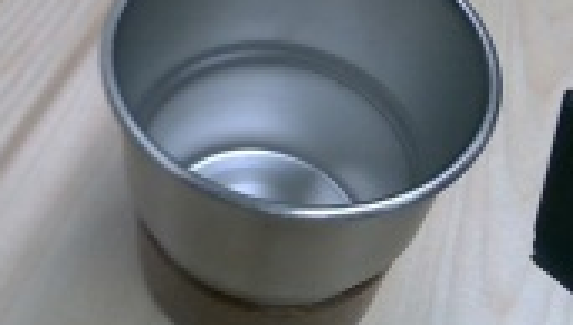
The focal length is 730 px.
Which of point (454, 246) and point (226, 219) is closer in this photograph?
point (226, 219)

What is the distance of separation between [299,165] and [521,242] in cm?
6.5

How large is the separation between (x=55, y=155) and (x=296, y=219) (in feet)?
0.41

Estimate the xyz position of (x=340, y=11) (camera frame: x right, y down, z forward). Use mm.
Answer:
(13, -38, 186)

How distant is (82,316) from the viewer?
20.0 cm

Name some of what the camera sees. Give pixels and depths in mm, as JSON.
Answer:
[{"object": "cup", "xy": [296, 125], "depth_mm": 222}]

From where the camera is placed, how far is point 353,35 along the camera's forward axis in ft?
0.62

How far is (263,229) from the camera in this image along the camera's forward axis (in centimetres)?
13.2

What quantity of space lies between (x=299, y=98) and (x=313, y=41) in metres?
0.02

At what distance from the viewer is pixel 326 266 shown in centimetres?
14.7

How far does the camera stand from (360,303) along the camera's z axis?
181 millimetres

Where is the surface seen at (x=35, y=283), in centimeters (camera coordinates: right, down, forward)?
(-7.1, 3.5, 20.3)

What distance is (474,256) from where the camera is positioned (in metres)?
0.23

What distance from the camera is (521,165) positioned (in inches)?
9.70

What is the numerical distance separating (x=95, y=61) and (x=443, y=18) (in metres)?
0.13

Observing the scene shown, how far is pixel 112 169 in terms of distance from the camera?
22.7cm

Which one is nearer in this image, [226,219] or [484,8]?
[226,219]
